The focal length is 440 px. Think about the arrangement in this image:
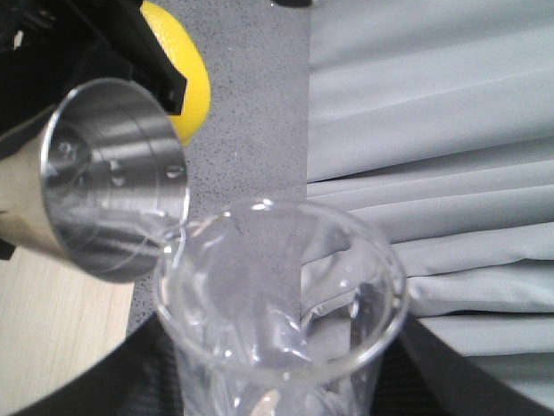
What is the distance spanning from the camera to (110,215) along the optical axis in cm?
11.8

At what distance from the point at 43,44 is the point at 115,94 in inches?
2.07

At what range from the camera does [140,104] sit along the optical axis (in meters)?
0.108

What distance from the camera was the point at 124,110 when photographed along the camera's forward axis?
0.108 metres

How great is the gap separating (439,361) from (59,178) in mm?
95

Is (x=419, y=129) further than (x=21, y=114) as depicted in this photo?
Yes

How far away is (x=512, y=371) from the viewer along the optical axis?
445 mm

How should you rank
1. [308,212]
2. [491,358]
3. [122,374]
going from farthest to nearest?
[491,358] → [308,212] → [122,374]

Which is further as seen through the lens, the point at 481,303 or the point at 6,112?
the point at 481,303

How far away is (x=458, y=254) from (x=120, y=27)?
437mm

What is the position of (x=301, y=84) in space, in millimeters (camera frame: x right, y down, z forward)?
(36, -183, 644)

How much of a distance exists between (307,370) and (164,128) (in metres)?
0.070

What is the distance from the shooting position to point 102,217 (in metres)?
0.117

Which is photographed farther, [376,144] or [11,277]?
[376,144]

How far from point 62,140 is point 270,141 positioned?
1.392 feet

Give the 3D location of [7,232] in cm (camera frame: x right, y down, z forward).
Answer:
(-6.0, 0.5, 9.9)

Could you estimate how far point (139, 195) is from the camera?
120 millimetres

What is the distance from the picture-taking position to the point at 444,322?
1.563 ft

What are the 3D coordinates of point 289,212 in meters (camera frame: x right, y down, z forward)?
(0.003, 0.001, 0.109)

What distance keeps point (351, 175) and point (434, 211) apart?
13.9 centimetres

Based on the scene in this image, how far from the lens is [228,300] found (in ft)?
0.356

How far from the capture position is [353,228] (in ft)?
0.477

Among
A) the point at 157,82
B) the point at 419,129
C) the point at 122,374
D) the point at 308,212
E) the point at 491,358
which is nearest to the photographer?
the point at 122,374
